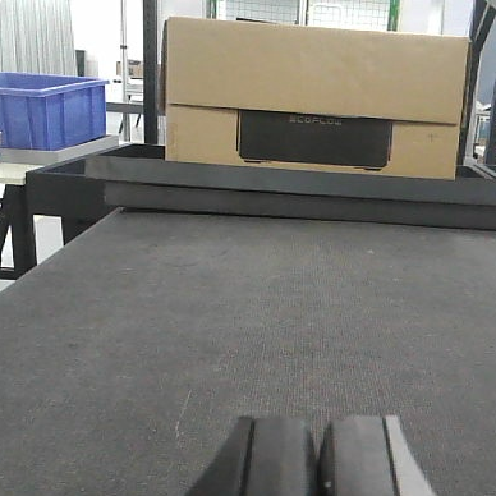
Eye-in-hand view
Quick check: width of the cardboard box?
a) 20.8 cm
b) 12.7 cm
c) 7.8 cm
a
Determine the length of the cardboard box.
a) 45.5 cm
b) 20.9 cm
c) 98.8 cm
a
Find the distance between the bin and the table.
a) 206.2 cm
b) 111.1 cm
b
